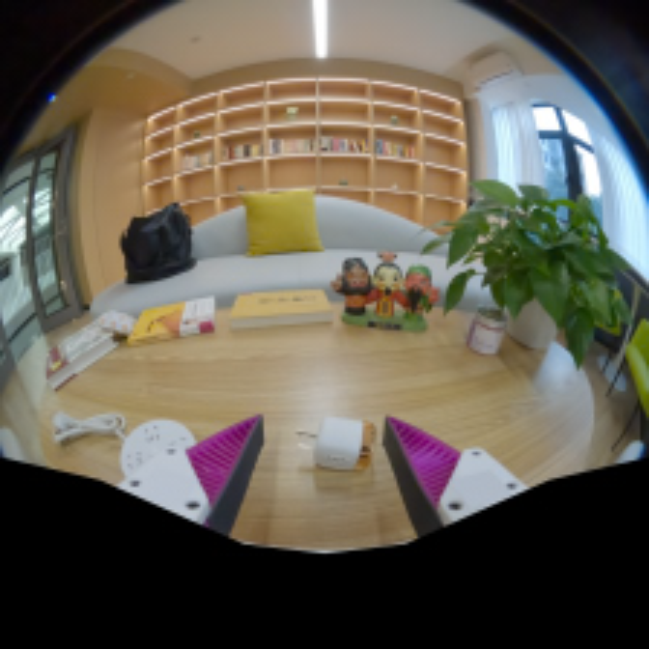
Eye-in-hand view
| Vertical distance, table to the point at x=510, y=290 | 12.9 cm. |
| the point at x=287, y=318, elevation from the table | 1.5 cm. |
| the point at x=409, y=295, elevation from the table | 6.4 cm. |
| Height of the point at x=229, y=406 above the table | 0.0 cm. |
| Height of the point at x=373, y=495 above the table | 0.0 cm. |
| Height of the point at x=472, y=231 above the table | 20.7 cm. |
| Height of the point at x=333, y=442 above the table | 5.1 cm. |
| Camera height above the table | 23.5 cm. |
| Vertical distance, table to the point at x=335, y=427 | 5.4 cm. |
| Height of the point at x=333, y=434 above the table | 5.3 cm. |
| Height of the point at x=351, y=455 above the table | 4.3 cm. |
